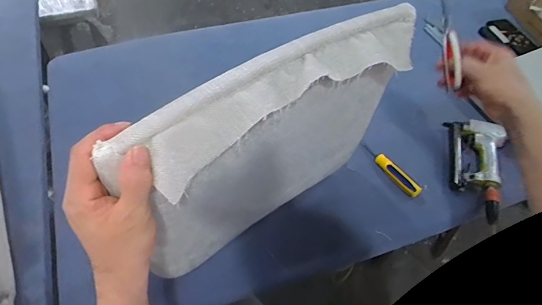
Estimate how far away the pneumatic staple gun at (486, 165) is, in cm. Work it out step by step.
Edge pixels: (477, 119), (489, 224)
True size across the line of sight ≈ 22.8 cm
Size in the image = sqrt((489 - 477)^2 + (224 - 119)^2) = 106 px
Focal length ≈ 360 px
Distance = focal length * true size / size in the image = 360 * 22.8 / 106 = 77.4 cm
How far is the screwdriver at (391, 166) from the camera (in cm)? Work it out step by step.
Edge pixels: (360, 142), (419, 195)
True size across the line of sight ≈ 17.0 cm
Size in the image = sqrt((419 - 360)^2 + (195 - 142)^2) = 79 px
Distance = focal length * true size / size in the image = 360 * 17.0 / 79 = 77.5 cm
